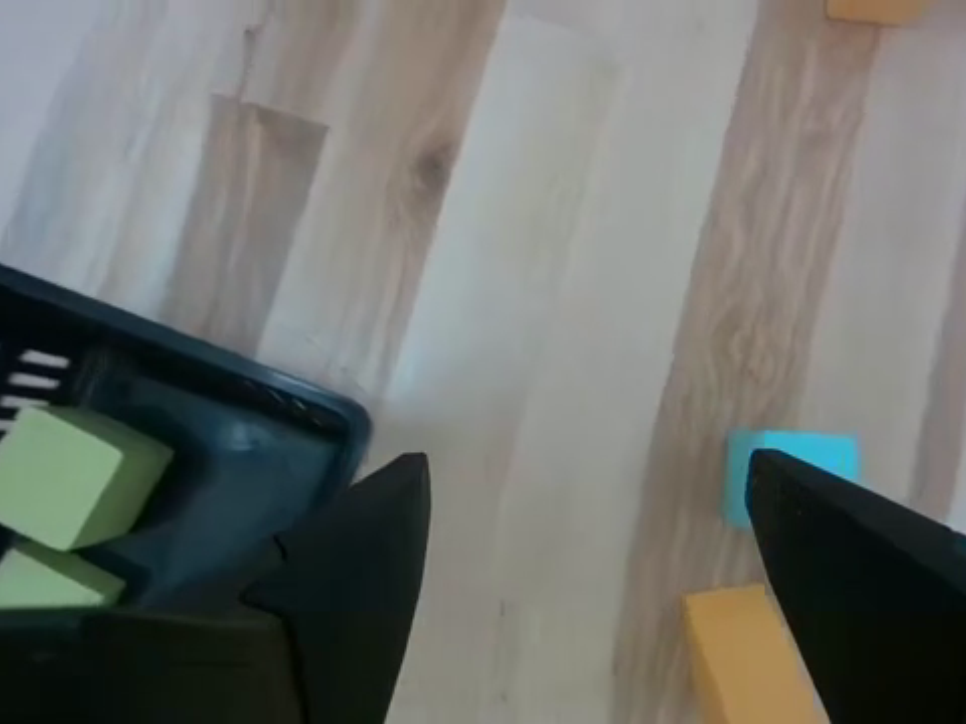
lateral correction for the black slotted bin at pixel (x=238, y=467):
left
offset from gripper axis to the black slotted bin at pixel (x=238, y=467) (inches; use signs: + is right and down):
[-4.0, 1.7]
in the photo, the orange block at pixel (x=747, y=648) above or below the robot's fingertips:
below
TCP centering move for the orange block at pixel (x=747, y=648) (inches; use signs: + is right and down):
[2.2, 3.5]
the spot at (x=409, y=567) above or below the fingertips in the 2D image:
below
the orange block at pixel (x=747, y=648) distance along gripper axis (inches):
2.3
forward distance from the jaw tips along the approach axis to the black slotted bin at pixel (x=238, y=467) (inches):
3.3
